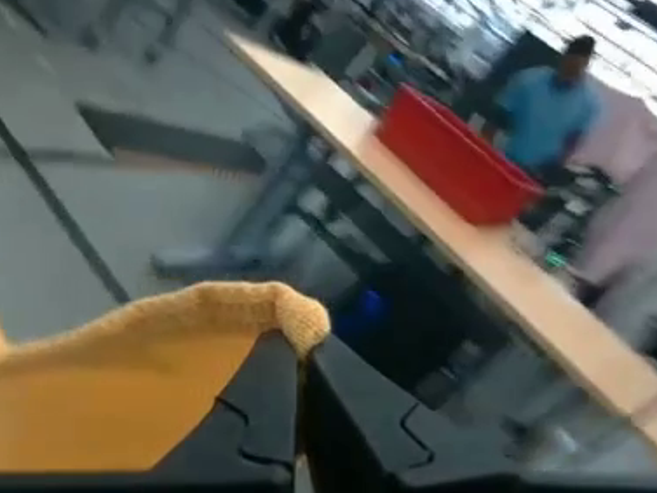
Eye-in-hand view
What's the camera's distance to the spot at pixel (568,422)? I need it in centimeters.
261.5 centimeters
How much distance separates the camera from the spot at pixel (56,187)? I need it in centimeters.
211.8 centimeters
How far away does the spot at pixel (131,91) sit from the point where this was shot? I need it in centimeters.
326.5 centimeters
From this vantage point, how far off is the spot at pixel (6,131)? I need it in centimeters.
217.7 centimeters
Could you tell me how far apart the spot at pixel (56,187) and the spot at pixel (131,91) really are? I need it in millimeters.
1344 millimeters
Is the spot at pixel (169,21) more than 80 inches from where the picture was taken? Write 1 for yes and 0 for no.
1
